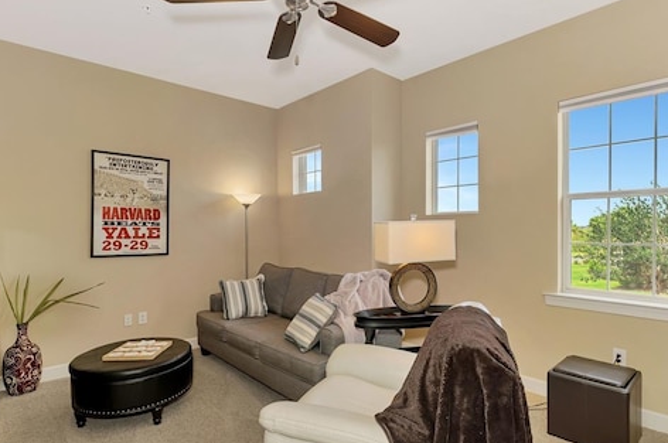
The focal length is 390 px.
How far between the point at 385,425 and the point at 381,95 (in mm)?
3166

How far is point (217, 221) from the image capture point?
14.6 feet

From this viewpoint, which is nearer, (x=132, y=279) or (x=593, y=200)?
(x=593, y=200)

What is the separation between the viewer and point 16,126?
330 centimetres

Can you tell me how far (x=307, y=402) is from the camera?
72.5 inches

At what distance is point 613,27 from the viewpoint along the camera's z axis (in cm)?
262

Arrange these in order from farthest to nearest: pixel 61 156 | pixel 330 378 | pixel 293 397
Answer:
pixel 61 156 > pixel 293 397 > pixel 330 378

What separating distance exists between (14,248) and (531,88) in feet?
14.4

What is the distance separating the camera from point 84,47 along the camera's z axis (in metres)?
3.35

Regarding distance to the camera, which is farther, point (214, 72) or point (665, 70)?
point (214, 72)

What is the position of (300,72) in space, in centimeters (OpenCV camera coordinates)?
(-32, -145, 384)

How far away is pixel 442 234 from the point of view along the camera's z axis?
271 cm

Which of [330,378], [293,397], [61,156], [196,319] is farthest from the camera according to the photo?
[196,319]

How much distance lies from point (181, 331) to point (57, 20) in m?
2.96

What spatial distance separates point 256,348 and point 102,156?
2346 mm

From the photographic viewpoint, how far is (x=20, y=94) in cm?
331

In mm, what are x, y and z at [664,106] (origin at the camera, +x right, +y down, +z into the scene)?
(2149, -741, 2503)

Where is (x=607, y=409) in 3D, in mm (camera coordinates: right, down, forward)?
(1545, 1064, 2128)

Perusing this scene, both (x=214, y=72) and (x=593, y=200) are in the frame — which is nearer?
(x=593, y=200)

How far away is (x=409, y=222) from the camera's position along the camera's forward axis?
8.61ft

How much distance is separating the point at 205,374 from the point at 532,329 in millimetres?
2772

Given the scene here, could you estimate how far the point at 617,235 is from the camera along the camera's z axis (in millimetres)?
2711

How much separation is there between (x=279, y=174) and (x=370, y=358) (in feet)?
10.6
